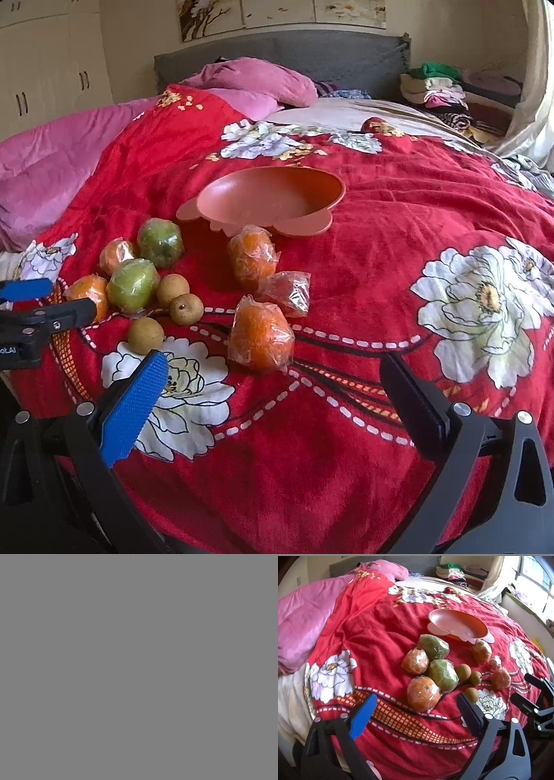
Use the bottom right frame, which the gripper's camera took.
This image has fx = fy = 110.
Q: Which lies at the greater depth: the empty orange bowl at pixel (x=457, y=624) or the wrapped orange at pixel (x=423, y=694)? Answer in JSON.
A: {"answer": "empty orange bowl"}
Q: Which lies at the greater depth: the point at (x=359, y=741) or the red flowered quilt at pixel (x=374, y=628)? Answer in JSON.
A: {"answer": "red flowered quilt at pixel (x=374, y=628)"}
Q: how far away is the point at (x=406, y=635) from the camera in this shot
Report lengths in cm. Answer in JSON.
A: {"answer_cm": 21}
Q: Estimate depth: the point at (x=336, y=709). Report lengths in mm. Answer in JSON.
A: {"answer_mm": 110}
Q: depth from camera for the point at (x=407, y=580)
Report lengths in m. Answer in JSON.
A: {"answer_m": 0.87}
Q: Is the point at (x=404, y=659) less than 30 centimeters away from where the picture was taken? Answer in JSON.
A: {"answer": true}
